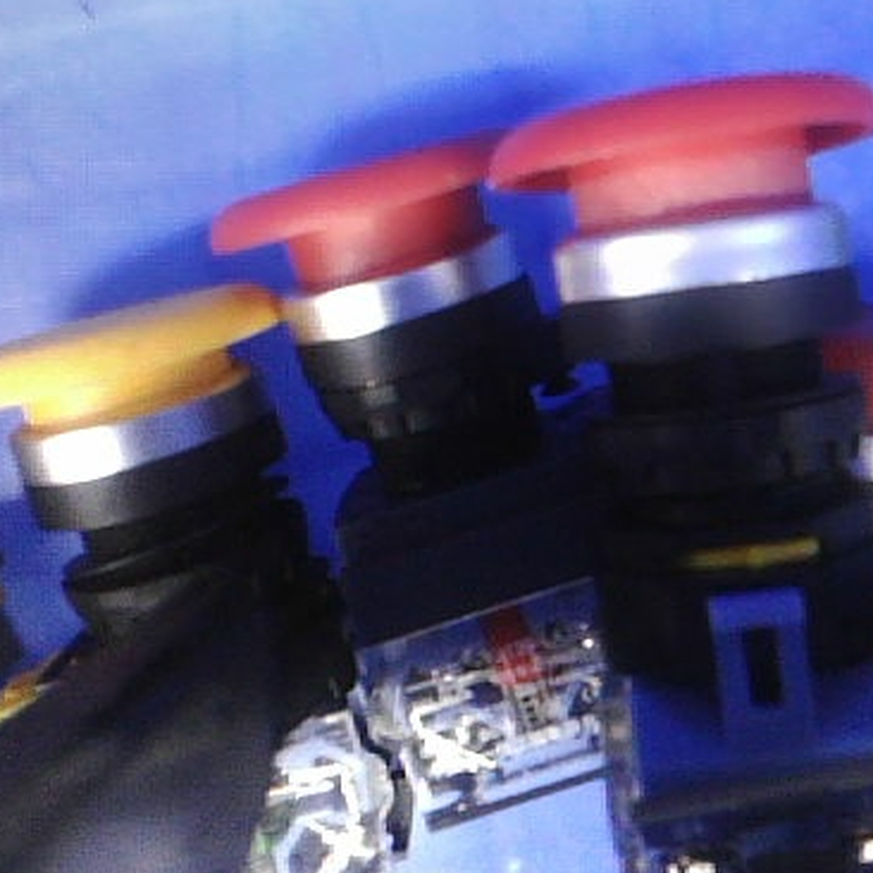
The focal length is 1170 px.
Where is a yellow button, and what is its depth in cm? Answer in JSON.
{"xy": [151, 356], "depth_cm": 12.9}
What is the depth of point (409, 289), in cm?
12.7
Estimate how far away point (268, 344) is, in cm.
15.7
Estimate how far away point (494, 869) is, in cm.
16.9
